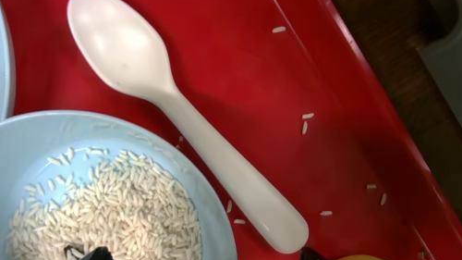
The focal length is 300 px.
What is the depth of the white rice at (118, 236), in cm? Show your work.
Real size: about 9.0 cm
Opposite edges: (8, 236), (200, 236)
Apparent size = 200 - 8 = 192 px
Depth = focal length * real size / apparent size = 300 * 9.0 / 192 = 14.1 cm
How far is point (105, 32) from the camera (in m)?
0.130
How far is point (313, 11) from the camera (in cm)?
13.8
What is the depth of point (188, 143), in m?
0.146
